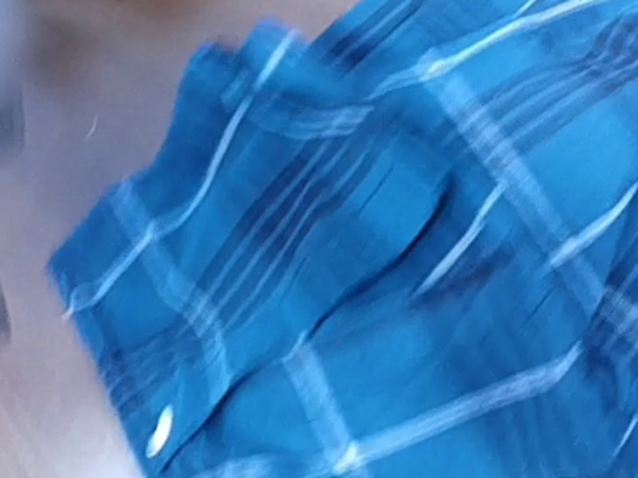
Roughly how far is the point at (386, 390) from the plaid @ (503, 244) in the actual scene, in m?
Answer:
Roughly 0.063m.
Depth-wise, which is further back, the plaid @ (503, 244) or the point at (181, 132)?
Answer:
The point at (181, 132).
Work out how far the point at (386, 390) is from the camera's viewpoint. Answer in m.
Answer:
Roughly 0.196m.
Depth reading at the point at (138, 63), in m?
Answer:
Roughly 0.347m.
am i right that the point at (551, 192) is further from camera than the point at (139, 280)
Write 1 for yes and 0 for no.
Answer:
0
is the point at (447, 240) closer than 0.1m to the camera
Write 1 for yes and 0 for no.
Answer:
0
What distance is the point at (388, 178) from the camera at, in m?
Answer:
Roughly 0.212m.
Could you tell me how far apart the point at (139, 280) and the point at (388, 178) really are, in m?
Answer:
Roughly 0.127m.
